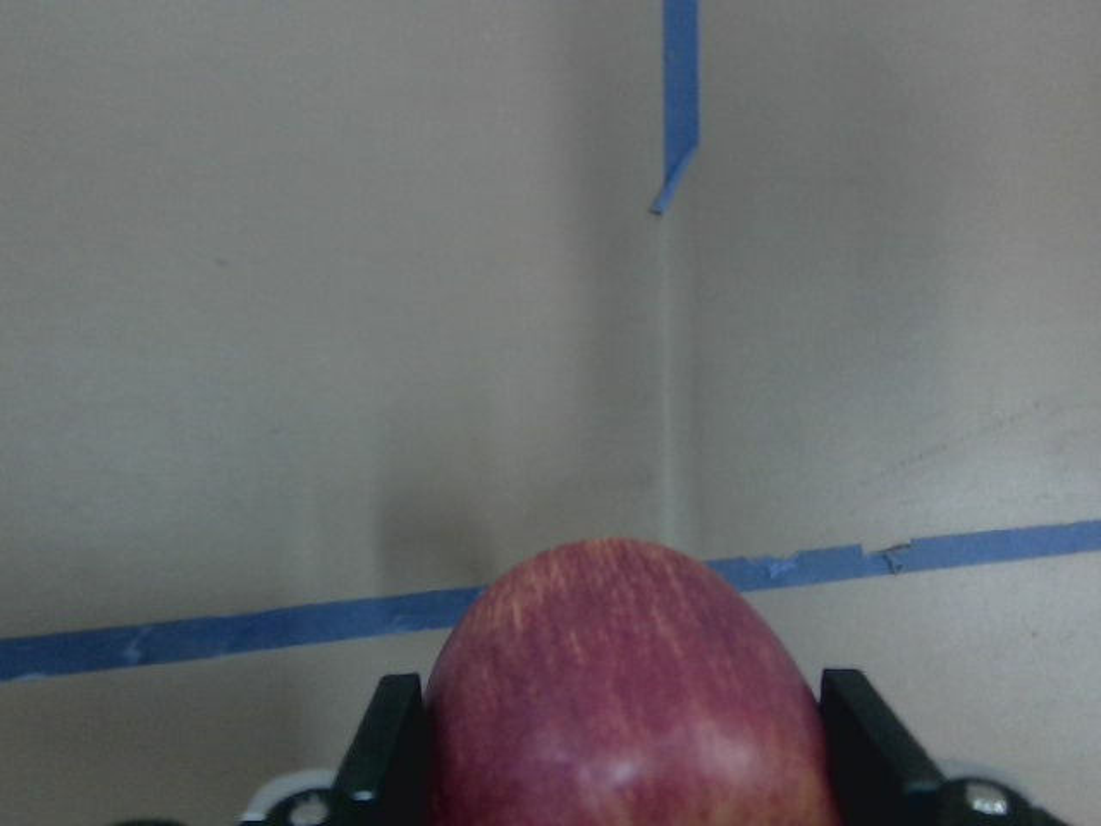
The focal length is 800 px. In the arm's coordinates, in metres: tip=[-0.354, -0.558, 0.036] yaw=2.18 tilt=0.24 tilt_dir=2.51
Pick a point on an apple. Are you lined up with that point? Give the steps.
Apple: at (609, 689)
Where the gripper would land: (617, 702)
Offset right in the image ≈ -0.006 m
Offset up in the image ≈ 0.008 m
Image right, in the arm's axes = (cos(yaw), sin(yaw)) = (cos(2.18), sin(2.18)) = (-0.572, 0.820)
Image up, in the arm's axes = (-sin(yaw), cos(yaw)) = (-0.820, -0.572)
Move = offset right × image right + offset up × image up = -0.006 × (-0.572, 0.820) + 0.008 × (-0.820, -0.572) = (-0.003, -0.009) m
Target = tip + move = (-0.354, -0.558) + (-0.003, -0.009) = (-0.357, -0.567) m
Length of the move = √((-0.003)² + (-0.009)²) = 0.009 m
Lined up (within 0.02 m)? 0.009 < 0.02, so yes
